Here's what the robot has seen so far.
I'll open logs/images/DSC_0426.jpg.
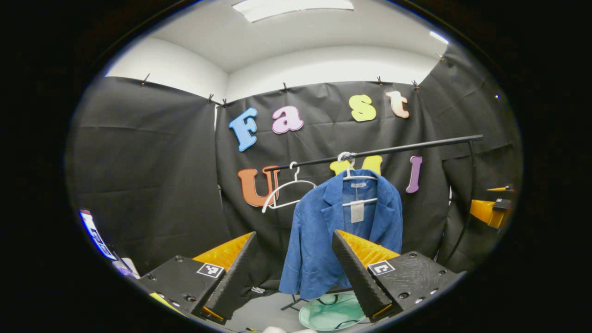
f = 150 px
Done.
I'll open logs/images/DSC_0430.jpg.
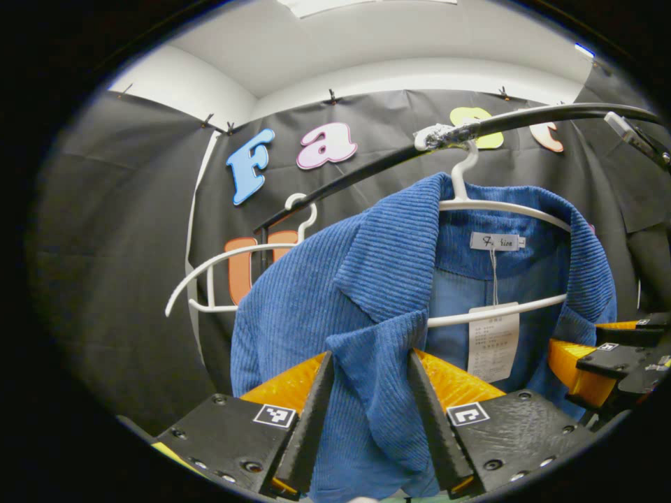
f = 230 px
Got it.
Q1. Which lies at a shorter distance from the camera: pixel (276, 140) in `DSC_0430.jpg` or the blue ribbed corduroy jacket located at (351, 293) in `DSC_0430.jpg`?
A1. the blue ribbed corduroy jacket located at (351, 293) in `DSC_0430.jpg`

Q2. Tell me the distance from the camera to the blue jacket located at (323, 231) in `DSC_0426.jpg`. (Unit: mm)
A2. 442 mm

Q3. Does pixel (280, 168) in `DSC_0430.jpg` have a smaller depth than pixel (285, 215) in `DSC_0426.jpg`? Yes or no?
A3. yes

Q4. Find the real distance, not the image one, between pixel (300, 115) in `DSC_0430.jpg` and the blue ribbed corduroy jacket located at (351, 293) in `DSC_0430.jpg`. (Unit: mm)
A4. 944 mm

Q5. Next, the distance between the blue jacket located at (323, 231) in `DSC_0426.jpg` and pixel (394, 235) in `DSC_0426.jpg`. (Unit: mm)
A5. 256 mm

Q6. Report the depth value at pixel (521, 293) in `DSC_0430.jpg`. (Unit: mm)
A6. 136 mm

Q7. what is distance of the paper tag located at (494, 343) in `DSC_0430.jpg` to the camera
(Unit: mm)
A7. 131 mm

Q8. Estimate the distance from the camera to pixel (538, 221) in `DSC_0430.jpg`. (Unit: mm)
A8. 130 mm

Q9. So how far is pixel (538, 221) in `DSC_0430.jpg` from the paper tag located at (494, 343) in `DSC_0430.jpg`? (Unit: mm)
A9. 125 mm

